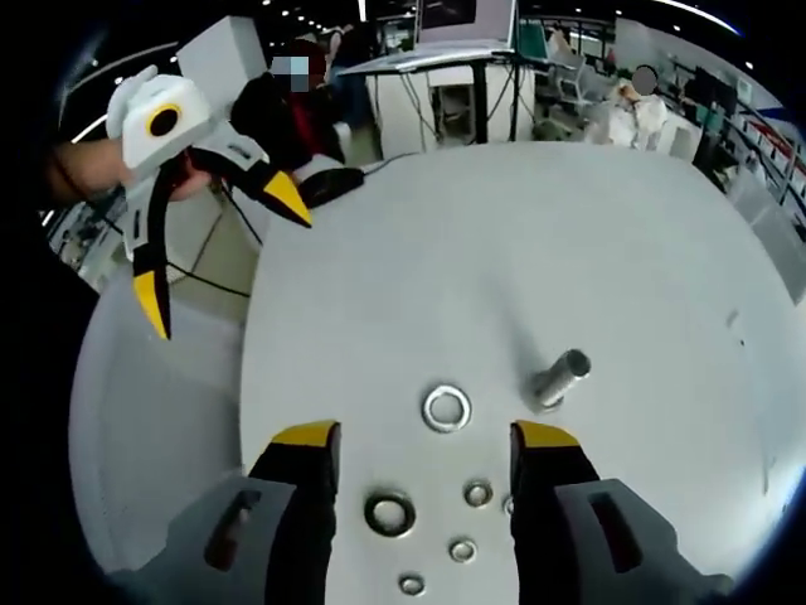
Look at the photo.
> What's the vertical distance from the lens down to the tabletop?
Approximately 0.19 metres.
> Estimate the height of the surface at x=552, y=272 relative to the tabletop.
Approximately 0.00 metres.
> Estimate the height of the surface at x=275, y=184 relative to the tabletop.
Approximately 0.12 metres.
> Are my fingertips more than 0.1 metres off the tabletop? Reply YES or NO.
NO.
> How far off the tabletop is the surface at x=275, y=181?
Approximately 0.12 metres.
